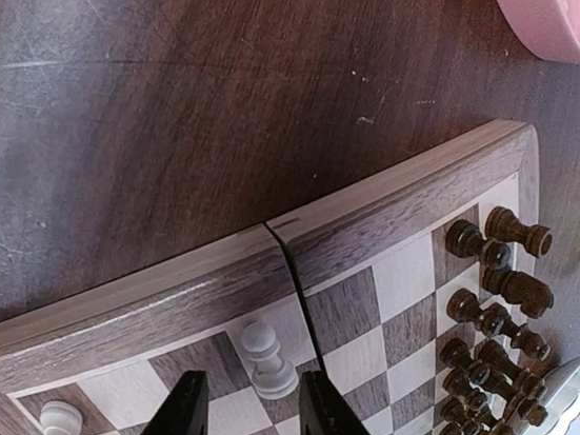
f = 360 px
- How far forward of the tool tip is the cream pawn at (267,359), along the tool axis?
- about 2.1 cm
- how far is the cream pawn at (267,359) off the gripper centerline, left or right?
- 0.5 cm right
